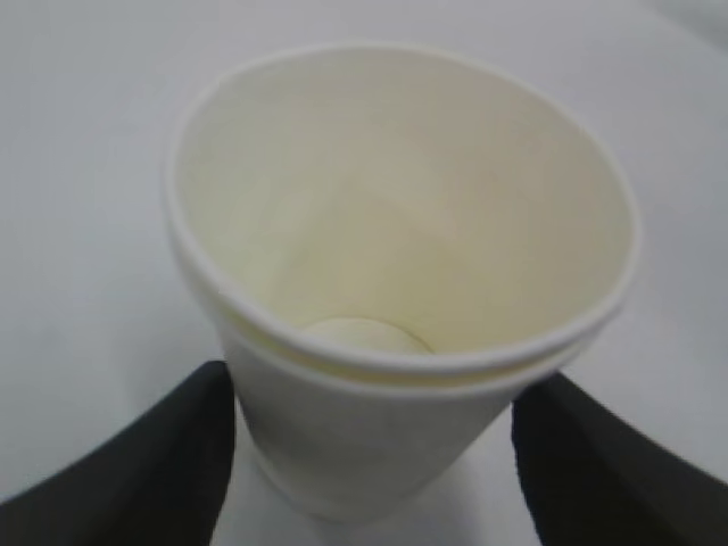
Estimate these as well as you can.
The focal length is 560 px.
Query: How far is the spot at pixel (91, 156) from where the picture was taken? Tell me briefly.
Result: The depth of the spot at pixel (91, 156) is 20.9 centimetres.
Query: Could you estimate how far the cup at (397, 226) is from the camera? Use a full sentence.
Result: In this image, the depth of the cup at (397, 226) is roughly 13.8 centimetres.
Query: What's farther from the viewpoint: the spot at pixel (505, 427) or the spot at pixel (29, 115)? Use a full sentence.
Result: Between the spot at pixel (505, 427) and the spot at pixel (29, 115), the more distant from the lens is the spot at pixel (29, 115).
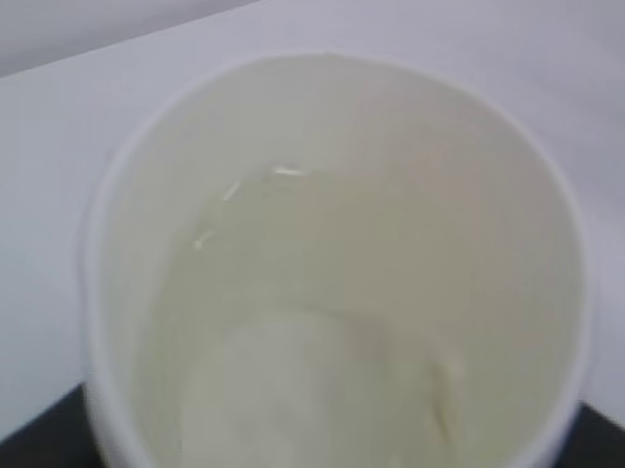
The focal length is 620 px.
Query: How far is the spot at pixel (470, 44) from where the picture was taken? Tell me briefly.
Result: The depth of the spot at pixel (470, 44) is 47.8 centimetres.
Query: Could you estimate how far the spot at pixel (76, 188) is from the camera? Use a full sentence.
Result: In this image, the depth of the spot at pixel (76, 188) is roughly 30.4 centimetres.
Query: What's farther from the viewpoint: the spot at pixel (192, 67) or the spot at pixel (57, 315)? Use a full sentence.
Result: Between the spot at pixel (192, 67) and the spot at pixel (57, 315), the more distant from the lens is the spot at pixel (192, 67).
